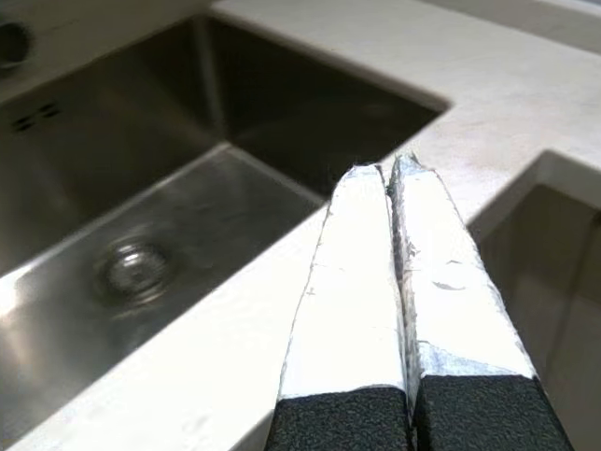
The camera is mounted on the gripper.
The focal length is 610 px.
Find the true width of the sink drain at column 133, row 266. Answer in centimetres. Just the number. 8.5
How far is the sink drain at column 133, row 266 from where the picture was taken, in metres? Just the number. 0.735
